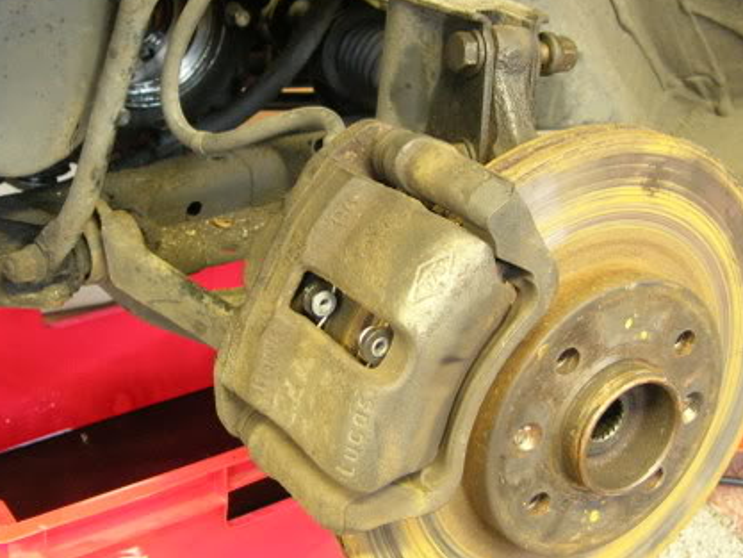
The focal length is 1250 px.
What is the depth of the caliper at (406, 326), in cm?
55.1
